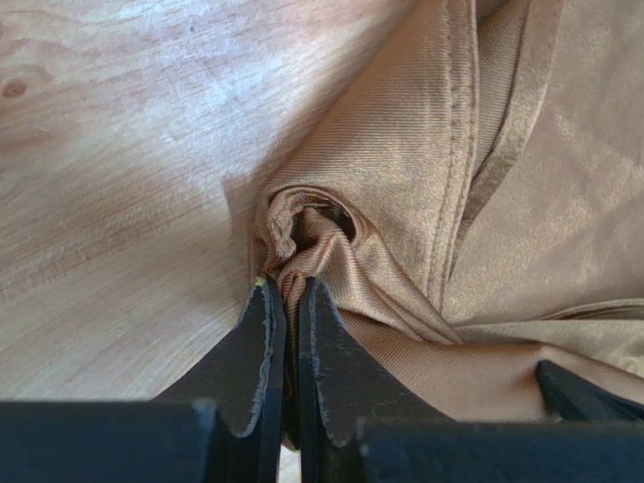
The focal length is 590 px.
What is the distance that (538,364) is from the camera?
22.6 centimetres

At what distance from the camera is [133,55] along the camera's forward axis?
0.370 feet

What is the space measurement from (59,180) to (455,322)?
5.43 inches

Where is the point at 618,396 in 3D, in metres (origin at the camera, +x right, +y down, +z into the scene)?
(0.117, 0.061, 0.242)

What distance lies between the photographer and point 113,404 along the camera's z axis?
0.03 meters

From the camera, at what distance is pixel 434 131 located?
154mm

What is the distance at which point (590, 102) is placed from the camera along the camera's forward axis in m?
0.20

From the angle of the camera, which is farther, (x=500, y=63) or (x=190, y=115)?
(x=500, y=63)

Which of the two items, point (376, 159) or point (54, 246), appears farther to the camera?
point (376, 159)

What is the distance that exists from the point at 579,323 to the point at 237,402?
203 millimetres

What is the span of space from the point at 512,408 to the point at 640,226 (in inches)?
3.72

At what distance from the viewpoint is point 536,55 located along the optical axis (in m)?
0.17

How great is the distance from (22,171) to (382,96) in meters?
0.08

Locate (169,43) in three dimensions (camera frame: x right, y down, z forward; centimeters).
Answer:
(-3.1, -4.0, 11.6)

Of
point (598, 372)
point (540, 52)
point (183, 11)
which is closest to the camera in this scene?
point (183, 11)

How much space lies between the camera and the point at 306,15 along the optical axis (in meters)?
0.13

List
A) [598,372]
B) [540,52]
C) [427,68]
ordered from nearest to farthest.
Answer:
1. [427,68]
2. [540,52]
3. [598,372]

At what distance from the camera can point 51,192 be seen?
0.382 ft

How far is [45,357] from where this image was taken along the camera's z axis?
0.13m

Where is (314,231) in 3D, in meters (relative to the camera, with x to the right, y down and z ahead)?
(-0.002, -0.003, 0.150)

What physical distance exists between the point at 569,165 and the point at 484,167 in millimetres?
43

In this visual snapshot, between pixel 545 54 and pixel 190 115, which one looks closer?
pixel 190 115

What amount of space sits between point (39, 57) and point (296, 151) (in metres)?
0.06
